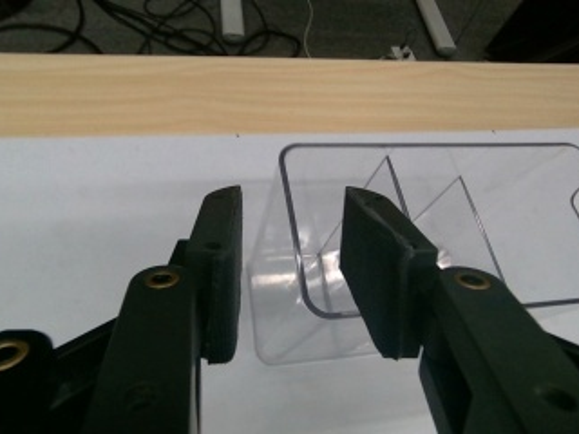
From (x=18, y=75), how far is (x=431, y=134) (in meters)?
0.309

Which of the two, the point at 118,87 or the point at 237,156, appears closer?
the point at 237,156

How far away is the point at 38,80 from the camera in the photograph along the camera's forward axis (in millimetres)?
278

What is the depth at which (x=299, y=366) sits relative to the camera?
0.202m

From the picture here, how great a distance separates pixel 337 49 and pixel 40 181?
1287 mm

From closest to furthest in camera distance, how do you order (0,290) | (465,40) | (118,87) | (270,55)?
(0,290) → (118,87) → (270,55) → (465,40)

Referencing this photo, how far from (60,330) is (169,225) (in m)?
0.077

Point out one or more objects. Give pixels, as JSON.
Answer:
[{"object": "clear box", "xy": [435, 226]}]

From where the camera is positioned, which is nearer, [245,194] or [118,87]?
[245,194]

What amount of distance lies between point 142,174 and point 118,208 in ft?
0.087

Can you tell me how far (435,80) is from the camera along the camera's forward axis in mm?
357

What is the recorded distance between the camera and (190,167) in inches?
9.62

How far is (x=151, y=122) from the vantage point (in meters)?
0.279

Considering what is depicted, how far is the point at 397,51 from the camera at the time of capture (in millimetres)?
1371

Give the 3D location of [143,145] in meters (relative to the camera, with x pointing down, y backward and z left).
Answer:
(-0.046, -0.245, 0.093)

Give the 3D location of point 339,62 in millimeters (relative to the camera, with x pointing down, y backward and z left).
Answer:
(-135, -344, -43)

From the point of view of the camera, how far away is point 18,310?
186 millimetres

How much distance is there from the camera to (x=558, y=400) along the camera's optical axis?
5.4 cm
